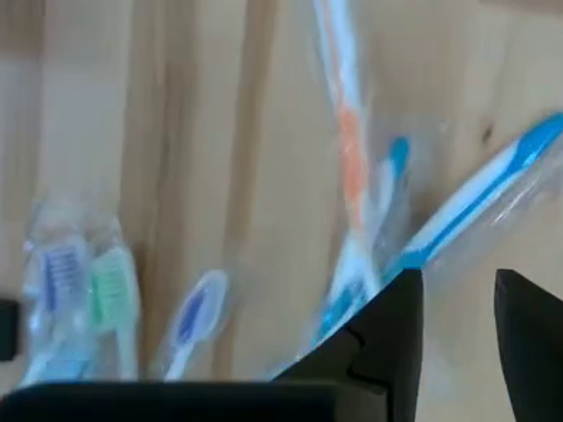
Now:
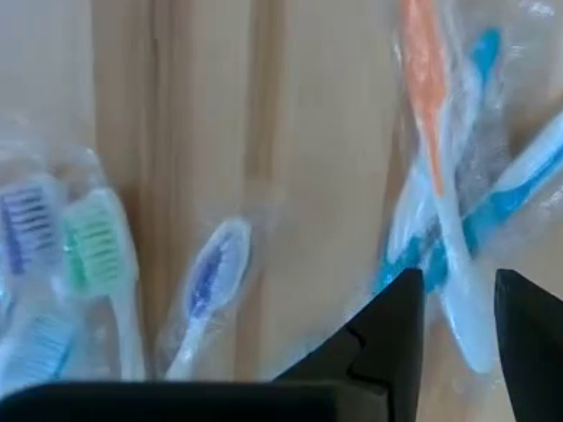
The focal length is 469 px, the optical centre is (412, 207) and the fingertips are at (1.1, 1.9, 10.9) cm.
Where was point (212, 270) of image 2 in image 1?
[196, 308]
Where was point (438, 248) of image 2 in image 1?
[364, 296]
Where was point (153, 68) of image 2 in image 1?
[164, 161]
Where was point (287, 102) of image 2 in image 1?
[258, 187]
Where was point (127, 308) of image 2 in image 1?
[129, 341]
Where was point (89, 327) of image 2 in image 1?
[100, 354]
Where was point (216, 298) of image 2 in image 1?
[198, 331]
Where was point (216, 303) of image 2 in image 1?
[198, 334]
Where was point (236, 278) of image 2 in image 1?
[215, 316]
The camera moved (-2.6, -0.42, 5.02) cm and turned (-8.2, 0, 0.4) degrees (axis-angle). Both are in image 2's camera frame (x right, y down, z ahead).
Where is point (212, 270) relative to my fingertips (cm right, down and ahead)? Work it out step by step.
In image 1: (196, 308)
Lens distortion: small
Corrected for the turn = (196, 308) rotated by (8.2, 0, -0.4) degrees = (201, 241)
Parallax in y = 241 - 270 = -29 px
Pixels from centre = 241 - 207 = 34 px
Depth = (focal length × move down - pixels from centre × move ahead) / parallax = (469 × (-0.42) - 34 × 5.02) / (-29) = (-196.98 - 170.68) / (-29) = -367.66 / (-29) = 12.7 cm
Right of the camera = (x - centre x) × depth / focal length = (212 - 412) × 12.7 / 469 = -5.4 cm
Down from the camera = (y - centre y) × depth / focal length = (270 - 207) × 12.7 / 469 = 1.7 cm
From the fingertips = (right, down, depth) - fingertips = (-5.4, 1.7, 12.7) - (1.1, 1.9, 10.9) = (-6.5, -0.2, 1.8) cm
Between the fingers? no
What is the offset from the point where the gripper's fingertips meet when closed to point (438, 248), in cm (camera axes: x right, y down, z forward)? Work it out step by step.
In image 1: (364, 296)
Lens distortion: small
Corrected for the turn = (364, 296) rotated by (8.2, 0, -0.4) degrees = (365, 228)
Parallax in x = 365 - 438 = -73 px
Pixels from centre = 365 - 412 = -47 px
Depth = (focal length × move right - pixels from centre × move ahead) / parallax = (469 × (-2.6) - (-47) × 5.02) / (-73) = (-1219.4 - (-235.94)) / (-73) = -983.46 / (-73) = 13.5 cm
Right of the camera = (x - centre x) × depth / focal length = (438 - 412) × 13.5 / 469 = 0.7 cm
Down from the camera = (y - centre y) × depth / focal length = (248 - 207) × 13.5 / 469 = 1.2 cm
From the fingertips = (right, down, depth) - fingertips = (0.7, 1.2, 13.5) - (1.1, 1.9, 10.9) = (-0.4, -0.7, 2.6) cm
Between the fingers? no
